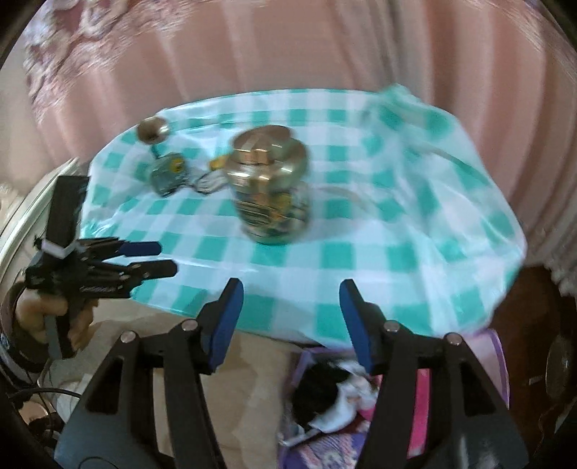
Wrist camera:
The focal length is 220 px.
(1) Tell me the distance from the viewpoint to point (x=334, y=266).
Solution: roughly 341 millimeters
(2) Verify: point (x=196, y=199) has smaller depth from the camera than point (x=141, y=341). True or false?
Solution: false
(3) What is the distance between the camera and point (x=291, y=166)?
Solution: roughly 295 millimeters
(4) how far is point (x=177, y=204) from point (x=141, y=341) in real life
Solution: roughly 494 millimeters
